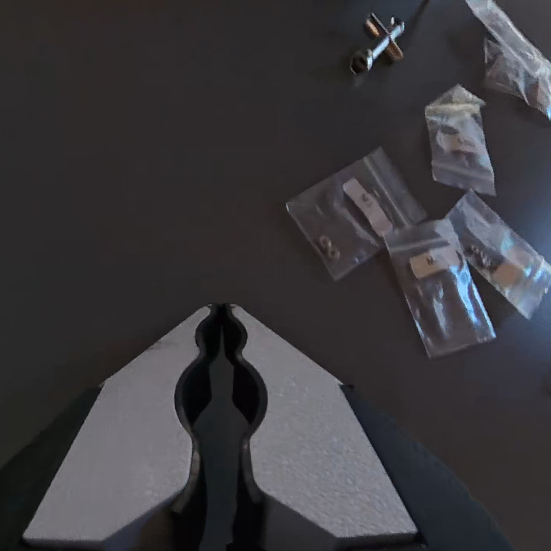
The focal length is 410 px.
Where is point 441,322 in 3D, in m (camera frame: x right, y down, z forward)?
(0.074, 0.024, 0.197)

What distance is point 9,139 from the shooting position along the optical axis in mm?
150

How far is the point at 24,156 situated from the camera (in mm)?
150

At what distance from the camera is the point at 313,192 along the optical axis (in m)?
0.197

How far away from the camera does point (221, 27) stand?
8.47 inches

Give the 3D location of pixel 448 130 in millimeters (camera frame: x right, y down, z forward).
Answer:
(91, -74, 251)

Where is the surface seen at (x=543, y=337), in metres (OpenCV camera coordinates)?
(0.130, 0.034, 0.218)

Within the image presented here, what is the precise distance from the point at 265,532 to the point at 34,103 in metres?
0.171

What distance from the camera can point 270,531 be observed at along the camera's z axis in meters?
0.065

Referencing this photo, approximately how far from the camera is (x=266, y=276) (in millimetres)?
170

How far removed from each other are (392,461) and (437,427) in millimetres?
112

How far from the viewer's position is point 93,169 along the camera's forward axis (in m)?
0.159

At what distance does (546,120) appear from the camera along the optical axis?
0.960 feet

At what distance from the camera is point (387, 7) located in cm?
27.3

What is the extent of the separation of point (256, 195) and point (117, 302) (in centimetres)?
7.7

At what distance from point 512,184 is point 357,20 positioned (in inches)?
4.85
